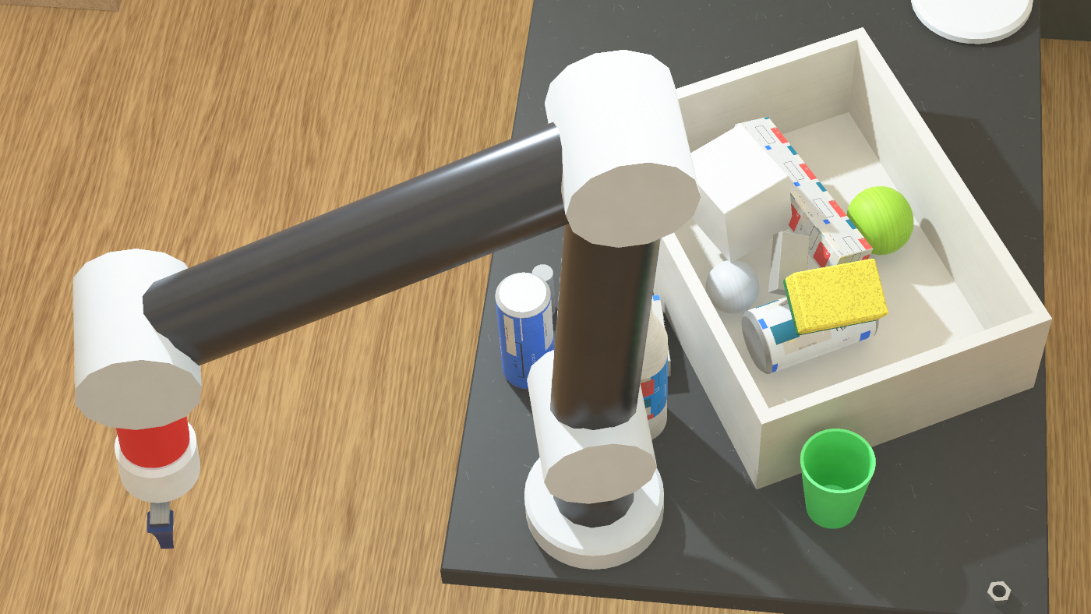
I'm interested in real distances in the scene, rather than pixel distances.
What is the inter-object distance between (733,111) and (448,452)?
0.98 metres

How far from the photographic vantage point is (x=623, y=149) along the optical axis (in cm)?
155.9

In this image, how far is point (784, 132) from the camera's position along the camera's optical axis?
2.32m

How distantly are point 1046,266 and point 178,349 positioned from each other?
183.3cm

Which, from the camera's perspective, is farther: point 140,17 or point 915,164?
point 140,17

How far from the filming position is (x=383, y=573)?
2.97 m

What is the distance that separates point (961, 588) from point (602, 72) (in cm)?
68.7

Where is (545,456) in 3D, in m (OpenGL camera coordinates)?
(0.000, -0.132, -1.898)

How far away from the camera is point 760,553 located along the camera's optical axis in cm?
203.4

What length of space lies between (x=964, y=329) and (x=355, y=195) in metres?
1.39

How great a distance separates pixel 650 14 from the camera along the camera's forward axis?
7.966ft

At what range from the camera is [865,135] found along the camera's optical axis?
2306 mm

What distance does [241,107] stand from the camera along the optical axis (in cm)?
345.3

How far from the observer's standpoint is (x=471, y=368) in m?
3.15

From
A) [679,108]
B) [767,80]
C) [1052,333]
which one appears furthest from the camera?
[1052,333]

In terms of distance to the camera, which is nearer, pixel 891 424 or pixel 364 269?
pixel 364 269

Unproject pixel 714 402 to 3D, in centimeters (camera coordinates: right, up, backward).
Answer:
(16.7, -9.4, -211.7)

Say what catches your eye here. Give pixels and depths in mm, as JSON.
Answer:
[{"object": "box", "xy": [811, 203], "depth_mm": 2151}, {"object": "cup", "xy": [835, 475], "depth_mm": 2057}]
